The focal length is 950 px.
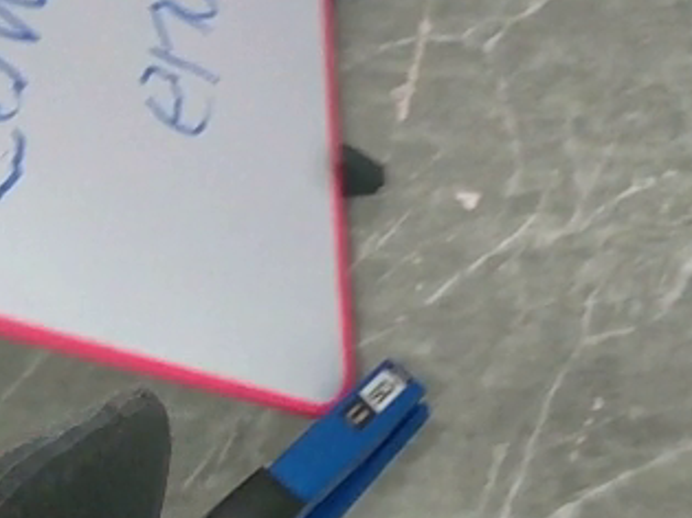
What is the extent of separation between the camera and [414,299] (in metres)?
0.496

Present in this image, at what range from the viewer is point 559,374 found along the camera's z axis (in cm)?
47.2

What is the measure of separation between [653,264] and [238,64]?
0.241m

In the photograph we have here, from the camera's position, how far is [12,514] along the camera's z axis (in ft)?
0.331

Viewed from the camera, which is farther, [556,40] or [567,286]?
[556,40]

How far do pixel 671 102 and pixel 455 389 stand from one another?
231 millimetres

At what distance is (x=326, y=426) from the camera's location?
417mm

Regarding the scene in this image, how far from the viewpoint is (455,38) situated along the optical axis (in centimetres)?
58.5

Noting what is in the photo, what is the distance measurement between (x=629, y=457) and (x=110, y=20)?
310 mm

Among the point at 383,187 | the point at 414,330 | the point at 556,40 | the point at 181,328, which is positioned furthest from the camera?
the point at 556,40

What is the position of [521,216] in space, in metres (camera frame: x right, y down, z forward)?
(0.098, -0.024, 0.520)

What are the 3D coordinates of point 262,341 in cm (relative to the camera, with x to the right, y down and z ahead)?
(-3.4, 3.6, 41.9)

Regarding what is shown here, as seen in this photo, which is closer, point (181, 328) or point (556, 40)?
point (181, 328)

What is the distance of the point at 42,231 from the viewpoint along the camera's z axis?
1.174 feet

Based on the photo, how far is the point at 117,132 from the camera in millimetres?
405

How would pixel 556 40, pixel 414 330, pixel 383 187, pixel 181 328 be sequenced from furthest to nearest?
pixel 556 40
pixel 383 187
pixel 414 330
pixel 181 328

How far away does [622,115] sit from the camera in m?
0.554

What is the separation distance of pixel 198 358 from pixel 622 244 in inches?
9.71

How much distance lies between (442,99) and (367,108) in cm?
4.4

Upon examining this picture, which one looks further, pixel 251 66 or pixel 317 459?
pixel 251 66

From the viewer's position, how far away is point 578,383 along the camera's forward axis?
468 millimetres

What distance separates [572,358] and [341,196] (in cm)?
14.6

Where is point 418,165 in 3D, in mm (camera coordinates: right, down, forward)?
(43, -52, 539)
